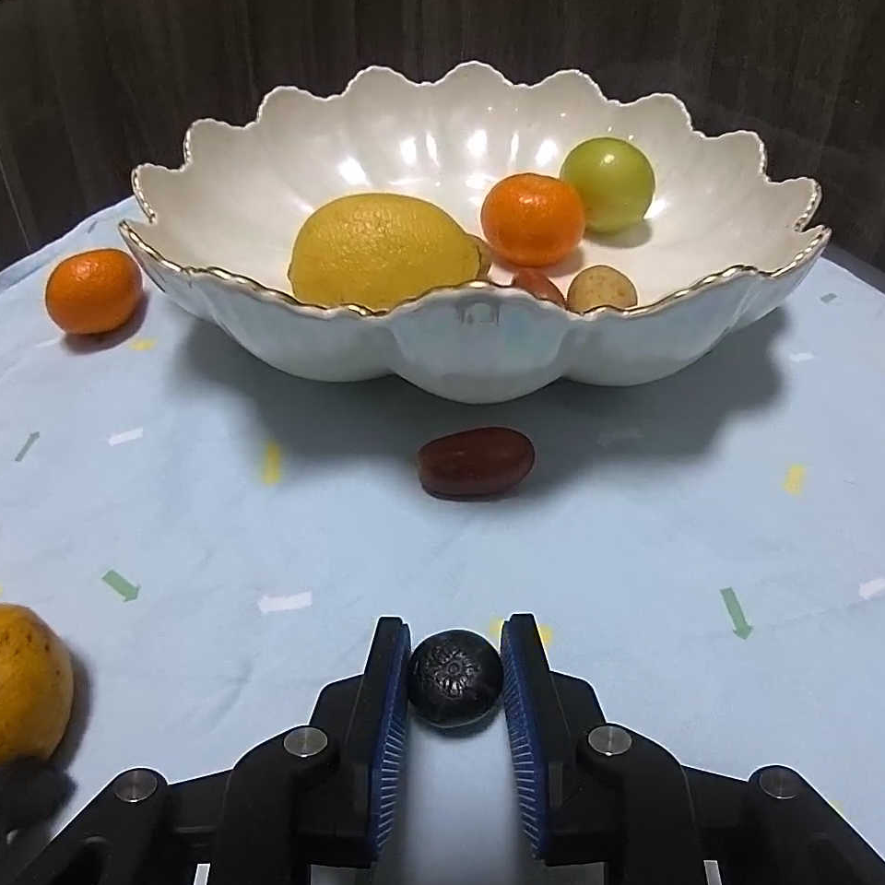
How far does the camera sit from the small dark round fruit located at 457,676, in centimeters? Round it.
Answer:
11 centimeters
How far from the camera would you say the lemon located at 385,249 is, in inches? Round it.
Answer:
6 inches
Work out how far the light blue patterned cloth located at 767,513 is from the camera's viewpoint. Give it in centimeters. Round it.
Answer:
16 centimeters
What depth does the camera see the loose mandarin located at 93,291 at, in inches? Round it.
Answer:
8 inches
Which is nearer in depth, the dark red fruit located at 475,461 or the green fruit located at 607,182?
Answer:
The dark red fruit
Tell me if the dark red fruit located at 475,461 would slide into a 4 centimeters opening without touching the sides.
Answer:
Yes
